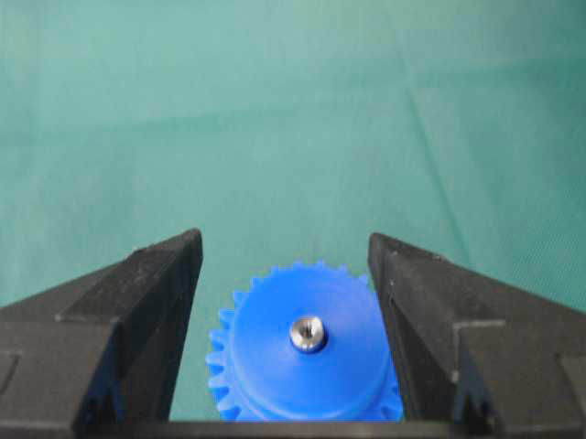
Q: Pixel (575, 51) is it farther from camera than the gear near (302, 352)? Answer yes or no.
A: Yes.
Q: distance between pixel (478, 60) and the gear near (302, 352)? Measure in millimetres. No need to be exact.
A: 228 millimetres.
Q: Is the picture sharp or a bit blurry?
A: A bit soft and blurry.
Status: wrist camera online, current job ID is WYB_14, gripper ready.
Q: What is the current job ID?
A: The current job ID is WYB_14.
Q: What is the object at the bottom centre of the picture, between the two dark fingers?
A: It is a blue plastic gear with a shiny metal piece in its middle.
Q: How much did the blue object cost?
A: Can't tell from the photo.
Q: I want to know how far pixel (478, 60) is from the camera. Measure in millimetres. No need to be exact.
A: 351 millimetres.
